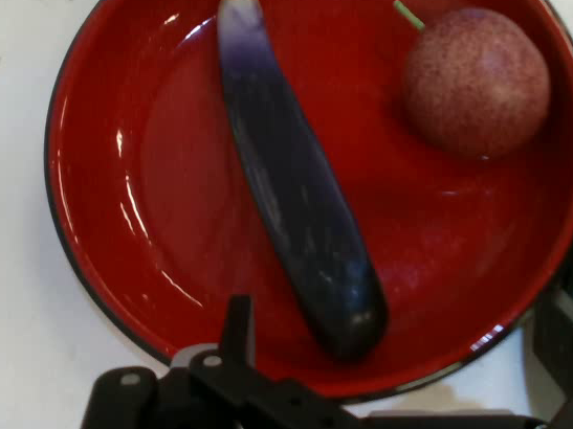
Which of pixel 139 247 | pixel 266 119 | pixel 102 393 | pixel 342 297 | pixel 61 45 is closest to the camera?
pixel 102 393

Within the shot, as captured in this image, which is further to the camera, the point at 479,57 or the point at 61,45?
the point at 61,45

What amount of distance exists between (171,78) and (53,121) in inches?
2.60

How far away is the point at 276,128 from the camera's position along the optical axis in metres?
0.276

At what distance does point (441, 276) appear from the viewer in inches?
11.36

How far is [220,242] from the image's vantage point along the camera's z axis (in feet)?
0.994

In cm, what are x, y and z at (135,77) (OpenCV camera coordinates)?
(-7.8, -7.0, 32.4)

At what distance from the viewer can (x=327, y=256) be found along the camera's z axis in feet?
0.844

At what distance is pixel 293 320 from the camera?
28.8 cm

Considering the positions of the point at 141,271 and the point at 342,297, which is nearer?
the point at 342,297

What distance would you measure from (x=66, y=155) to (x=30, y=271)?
64mm

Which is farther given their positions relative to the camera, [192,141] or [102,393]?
[192,141]

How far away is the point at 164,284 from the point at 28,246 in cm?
7.6

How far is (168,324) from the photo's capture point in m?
0.275

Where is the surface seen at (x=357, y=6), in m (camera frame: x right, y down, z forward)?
(0.037, -0.109, 0.332)

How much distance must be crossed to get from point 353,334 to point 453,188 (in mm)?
91

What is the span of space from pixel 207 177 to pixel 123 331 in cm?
8.8

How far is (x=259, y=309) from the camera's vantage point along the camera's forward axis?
11.49 inches

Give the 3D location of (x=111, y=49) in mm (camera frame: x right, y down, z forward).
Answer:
(-87, -82, 313)

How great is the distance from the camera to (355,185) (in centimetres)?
30.6

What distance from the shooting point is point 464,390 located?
0.277 m

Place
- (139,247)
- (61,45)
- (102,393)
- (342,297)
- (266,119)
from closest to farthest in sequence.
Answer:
(102,393) → (342,297) → (266,119) → (139,247) → (61,45)

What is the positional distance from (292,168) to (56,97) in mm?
118
